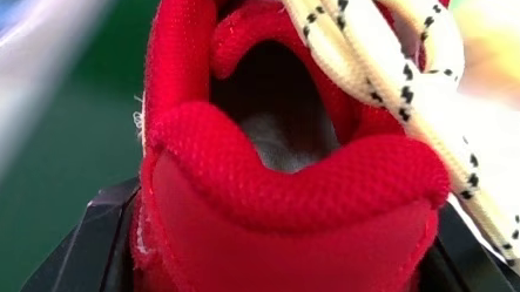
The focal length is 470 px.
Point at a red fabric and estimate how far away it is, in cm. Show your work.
Location: (271, 273)
Edge pixels: (146, 154), (447, 182)
Size in pixels = √((447 - 146)² + (182 - 154)²) = 302 px
Actual size ≈ 3.9 cm
Distance from the camera = focal length × actual size / size in pixels = 470 × 3.9 / 302 = 6.1 cm
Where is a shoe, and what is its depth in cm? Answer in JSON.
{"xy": [290, 199], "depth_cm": 5.5}
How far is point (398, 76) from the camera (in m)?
0.058
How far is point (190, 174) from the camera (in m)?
0.057
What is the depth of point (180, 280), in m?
0.064
